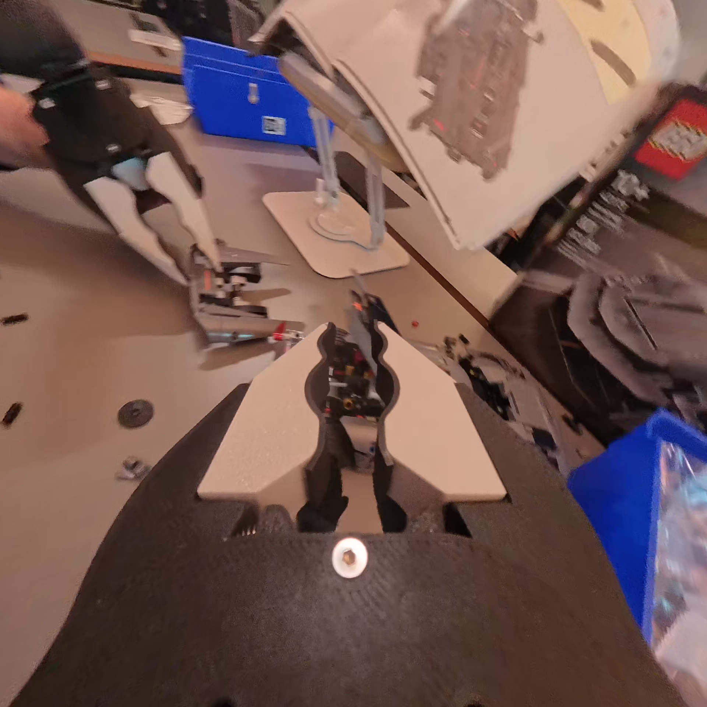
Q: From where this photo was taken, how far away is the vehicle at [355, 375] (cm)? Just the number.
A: 25.5
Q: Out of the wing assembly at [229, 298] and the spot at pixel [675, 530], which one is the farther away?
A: wing assembly at [229, 298]
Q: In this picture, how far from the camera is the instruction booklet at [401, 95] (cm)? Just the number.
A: 24.9
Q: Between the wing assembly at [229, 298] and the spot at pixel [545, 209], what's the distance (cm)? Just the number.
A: 110.9
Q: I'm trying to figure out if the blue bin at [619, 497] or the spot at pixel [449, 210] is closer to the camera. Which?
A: blue bin at [619, 497]
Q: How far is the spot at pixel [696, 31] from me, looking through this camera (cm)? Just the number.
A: 219.8
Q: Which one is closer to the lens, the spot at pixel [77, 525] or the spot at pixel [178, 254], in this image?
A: spot at pixel [77, 525]
